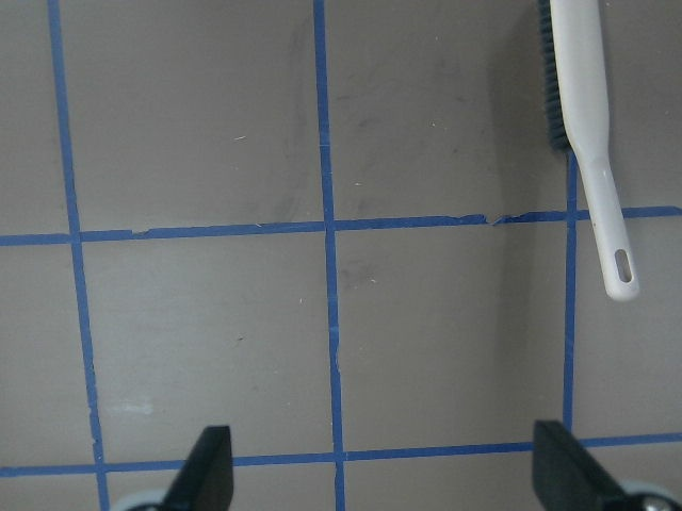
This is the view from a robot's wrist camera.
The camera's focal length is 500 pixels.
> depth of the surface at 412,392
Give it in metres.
I'd say 0.504 metres.
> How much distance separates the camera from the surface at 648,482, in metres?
Around 0.523 metres.
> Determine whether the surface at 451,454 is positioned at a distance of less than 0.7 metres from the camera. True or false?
True
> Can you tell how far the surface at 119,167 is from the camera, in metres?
Around 0.467 metres.
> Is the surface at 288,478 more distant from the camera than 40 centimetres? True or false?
True
